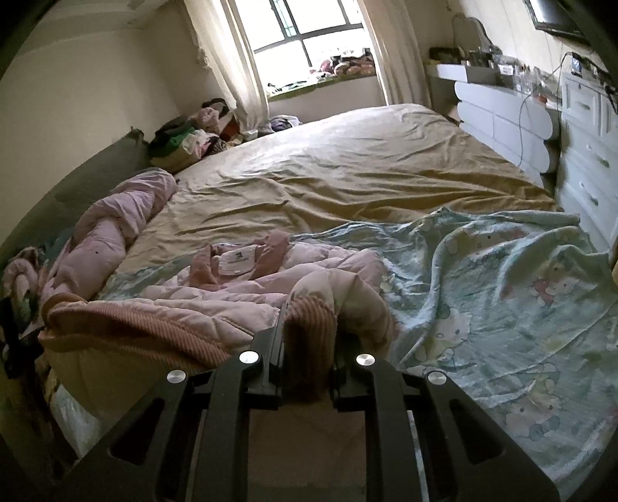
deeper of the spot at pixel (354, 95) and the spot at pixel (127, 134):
the spot at pixel (354, 95)
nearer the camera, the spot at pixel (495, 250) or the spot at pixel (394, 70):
the spot at pixel (495, 250)
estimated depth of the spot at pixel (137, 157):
1.55 metres
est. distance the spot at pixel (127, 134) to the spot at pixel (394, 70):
2.64 metres
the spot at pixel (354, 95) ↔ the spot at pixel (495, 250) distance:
2.48 metres
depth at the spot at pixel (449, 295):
0.29 metres
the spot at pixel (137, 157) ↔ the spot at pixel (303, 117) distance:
1.75 metres
